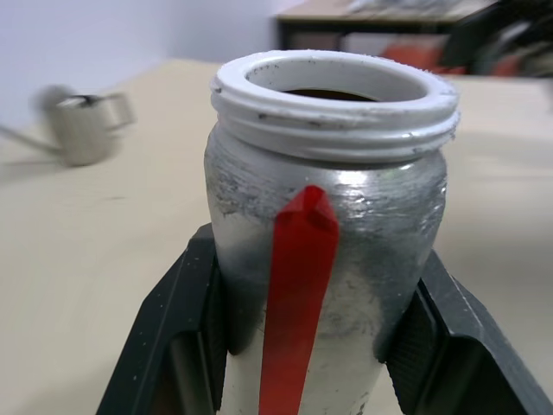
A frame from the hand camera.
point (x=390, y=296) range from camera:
0.06 m
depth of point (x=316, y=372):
0.07 m
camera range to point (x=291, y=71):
0.07 m
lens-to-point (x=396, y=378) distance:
0.07 m
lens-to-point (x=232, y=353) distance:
0.08 m
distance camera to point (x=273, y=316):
0.06 m
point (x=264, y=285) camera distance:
0.06 m
